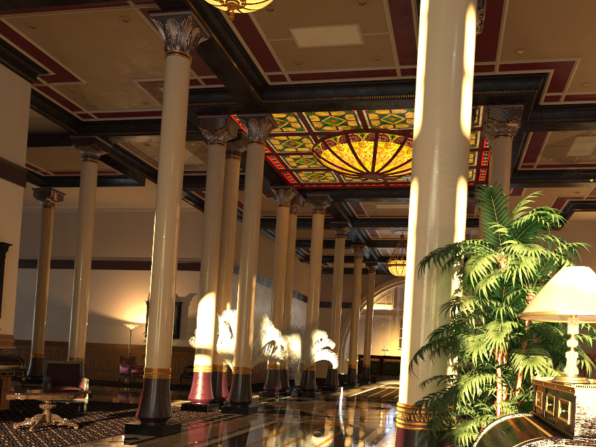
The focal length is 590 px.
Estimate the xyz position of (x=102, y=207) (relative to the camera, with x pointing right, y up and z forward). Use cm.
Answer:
(-712, 51, 2270)

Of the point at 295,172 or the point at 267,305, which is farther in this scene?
the point at 267,305

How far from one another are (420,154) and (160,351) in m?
5.67

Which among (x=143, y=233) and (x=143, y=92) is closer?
(x=143, y=92)

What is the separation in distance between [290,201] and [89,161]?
17.9 feet

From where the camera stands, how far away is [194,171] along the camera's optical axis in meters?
17.4

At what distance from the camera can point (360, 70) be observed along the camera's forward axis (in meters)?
10.9

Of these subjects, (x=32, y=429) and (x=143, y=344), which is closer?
(x=32, y=429)

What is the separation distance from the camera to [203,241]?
479 inches

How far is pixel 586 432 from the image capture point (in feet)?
4.90

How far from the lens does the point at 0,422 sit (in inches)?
342

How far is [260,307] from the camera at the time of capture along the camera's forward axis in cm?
2402

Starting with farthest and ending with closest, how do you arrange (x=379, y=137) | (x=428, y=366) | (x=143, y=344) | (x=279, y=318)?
1. (x=143, y=344)
2. (x=279, y=318)
3. (x=379, y=137)
4. (x=428, y=366)

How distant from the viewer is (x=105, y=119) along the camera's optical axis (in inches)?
554

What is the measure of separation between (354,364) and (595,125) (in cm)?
1461

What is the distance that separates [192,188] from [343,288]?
17.1m

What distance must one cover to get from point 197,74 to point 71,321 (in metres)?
6.06

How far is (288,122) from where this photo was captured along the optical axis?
1343cm

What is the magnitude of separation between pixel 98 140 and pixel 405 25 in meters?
7.77

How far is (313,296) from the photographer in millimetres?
17067

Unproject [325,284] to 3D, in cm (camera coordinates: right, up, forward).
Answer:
(160, -342, 3382)

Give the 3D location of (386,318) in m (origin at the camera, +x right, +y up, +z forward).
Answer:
(4.98, -5.22, 32.36)

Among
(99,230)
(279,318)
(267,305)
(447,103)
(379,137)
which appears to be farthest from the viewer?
(267,305)
